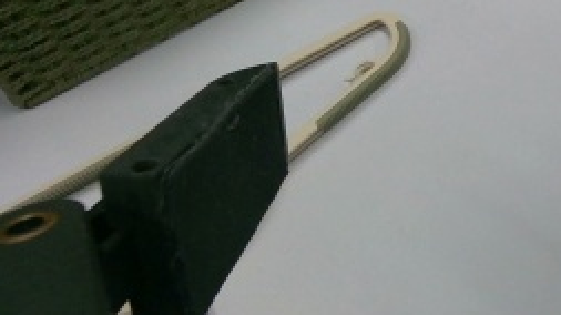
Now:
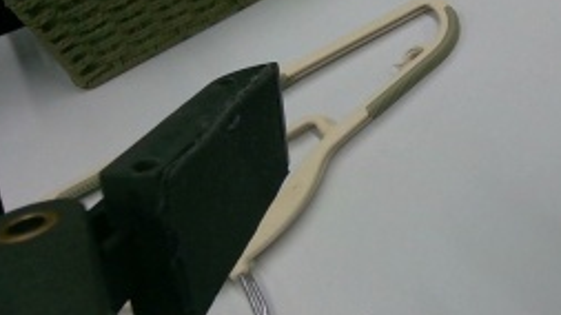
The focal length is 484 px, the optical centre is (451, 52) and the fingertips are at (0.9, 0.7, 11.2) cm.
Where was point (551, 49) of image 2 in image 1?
[499, 62]
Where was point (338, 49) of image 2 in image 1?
[289, 65]
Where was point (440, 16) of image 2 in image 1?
[391, 31]
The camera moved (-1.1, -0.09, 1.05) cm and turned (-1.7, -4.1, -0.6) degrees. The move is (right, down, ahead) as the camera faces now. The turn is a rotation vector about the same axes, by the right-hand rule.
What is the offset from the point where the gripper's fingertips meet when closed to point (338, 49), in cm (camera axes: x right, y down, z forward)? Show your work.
Same point in image 1: (289, 65)
Lens distortion: small, but there's too little parallax to triangulate reliably
Depth ~ 36.1 cm
Right of the camera = (x - centre x) * depth / focal length = (338 - 451) * 36.1 / 484 = -8.4 cm
Down from the camera = (y - centre y) * depth / focal length = (49 - 52) * 36.1 / 484 = -0.2 cm
Offset = (right, down, depth) - fingertips = (-8.4, -0.2, 36.1) - (0.9, 0.7, 11.2) = (-9.3, -0.9, 24.9) cm
Between the fingers? no
